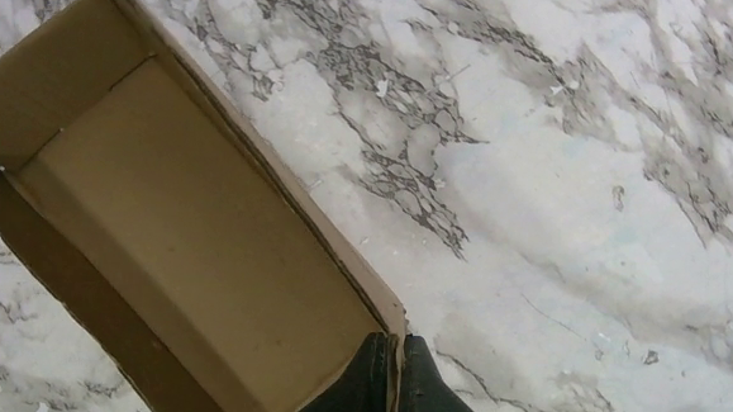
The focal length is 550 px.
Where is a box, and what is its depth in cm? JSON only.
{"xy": [94, 146], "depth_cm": 25.6}
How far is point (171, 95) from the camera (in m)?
0.256
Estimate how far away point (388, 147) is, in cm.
26.7
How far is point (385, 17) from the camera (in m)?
0.272
